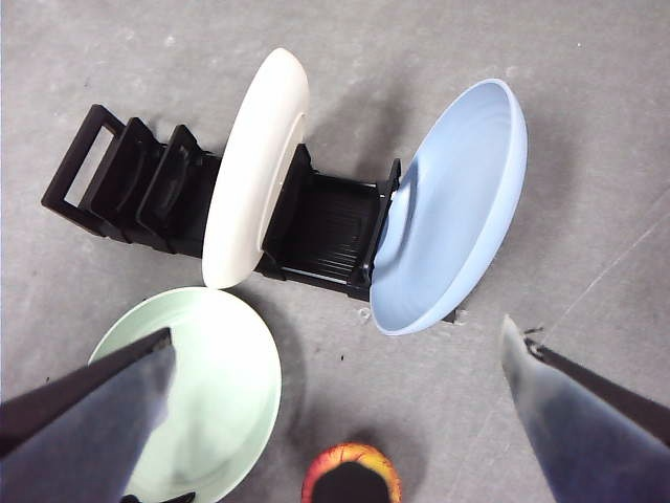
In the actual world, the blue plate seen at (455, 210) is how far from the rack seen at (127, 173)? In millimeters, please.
Somewhere around 317 millimeters.

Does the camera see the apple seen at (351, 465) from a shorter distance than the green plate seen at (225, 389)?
Yes

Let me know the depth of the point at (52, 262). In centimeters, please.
Roughly 52.1 centimeters.

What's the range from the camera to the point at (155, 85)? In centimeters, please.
The depth is 58.5 centimeters.

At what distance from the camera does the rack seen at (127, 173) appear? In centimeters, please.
It's about 46.3 centimeters away.

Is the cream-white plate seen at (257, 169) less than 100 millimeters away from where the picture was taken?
No

